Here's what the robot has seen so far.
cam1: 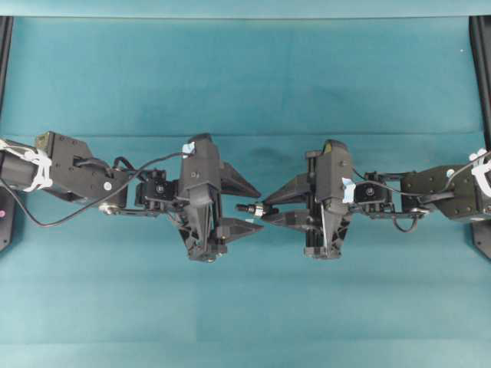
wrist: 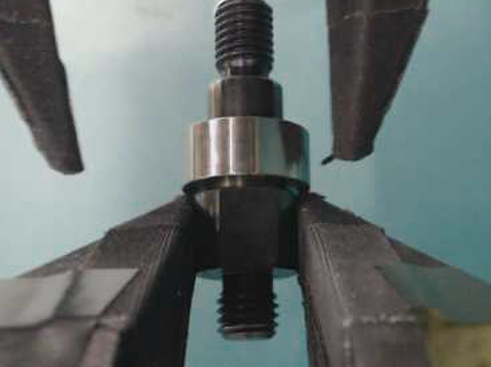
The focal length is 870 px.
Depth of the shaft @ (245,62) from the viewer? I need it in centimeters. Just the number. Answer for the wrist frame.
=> 15.9
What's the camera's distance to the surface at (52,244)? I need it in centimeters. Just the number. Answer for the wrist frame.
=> 24.4
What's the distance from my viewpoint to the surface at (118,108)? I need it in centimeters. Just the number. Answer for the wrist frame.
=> 26.5
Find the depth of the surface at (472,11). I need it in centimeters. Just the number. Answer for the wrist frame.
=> 27.7
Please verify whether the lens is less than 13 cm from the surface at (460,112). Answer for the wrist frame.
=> No
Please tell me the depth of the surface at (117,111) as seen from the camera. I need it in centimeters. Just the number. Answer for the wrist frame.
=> 26.4
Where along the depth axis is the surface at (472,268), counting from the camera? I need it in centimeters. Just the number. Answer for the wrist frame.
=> 23.5
